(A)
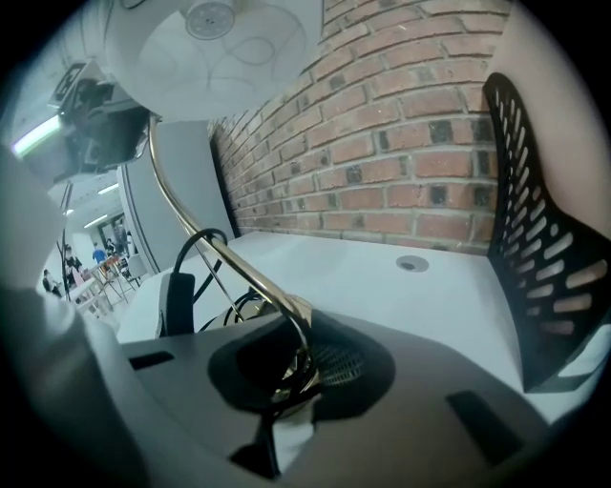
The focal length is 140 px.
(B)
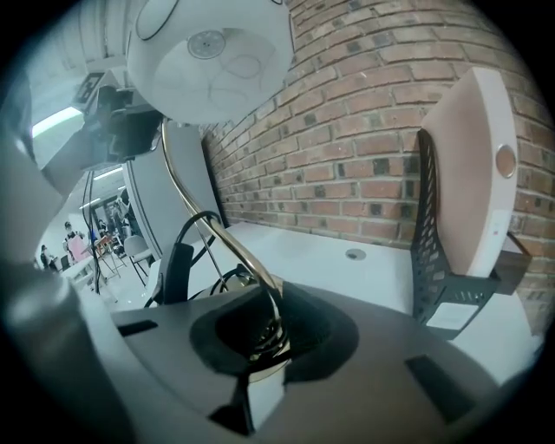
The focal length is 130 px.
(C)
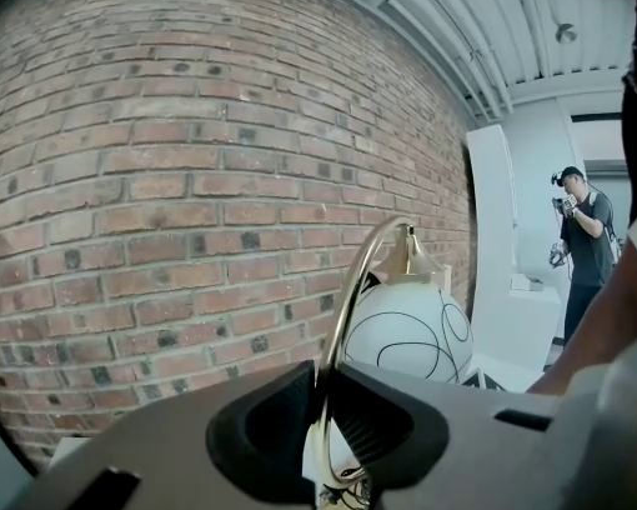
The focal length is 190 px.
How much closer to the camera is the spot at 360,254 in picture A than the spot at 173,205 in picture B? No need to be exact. 41 cm
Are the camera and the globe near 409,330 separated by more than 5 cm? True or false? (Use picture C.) true
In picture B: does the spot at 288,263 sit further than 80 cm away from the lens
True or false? false
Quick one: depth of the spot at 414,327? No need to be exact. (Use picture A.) 12 cm
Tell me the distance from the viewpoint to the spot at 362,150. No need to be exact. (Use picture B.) 29 cm
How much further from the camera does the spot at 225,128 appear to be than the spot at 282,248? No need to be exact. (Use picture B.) 19 cm
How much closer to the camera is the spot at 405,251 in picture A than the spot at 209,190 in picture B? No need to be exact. 62 cm
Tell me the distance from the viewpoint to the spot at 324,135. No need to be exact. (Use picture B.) 34 cm
